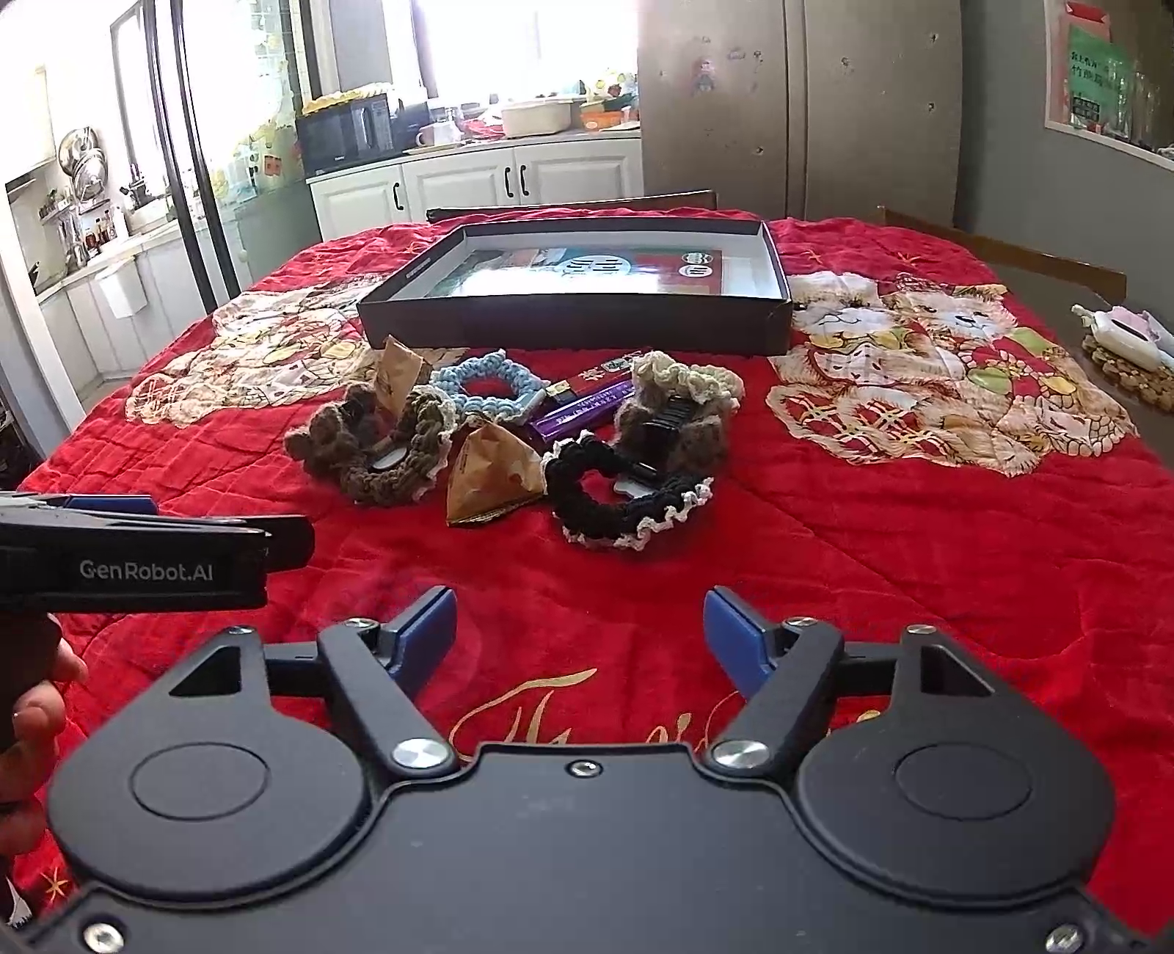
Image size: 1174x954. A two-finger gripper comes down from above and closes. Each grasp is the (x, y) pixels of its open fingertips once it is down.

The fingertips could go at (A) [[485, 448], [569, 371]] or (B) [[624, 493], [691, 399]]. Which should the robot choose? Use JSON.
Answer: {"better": "B", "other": "finger_hits_object"}

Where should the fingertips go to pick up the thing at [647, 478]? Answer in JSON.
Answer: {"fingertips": [[593, 424], [767, 435]]}

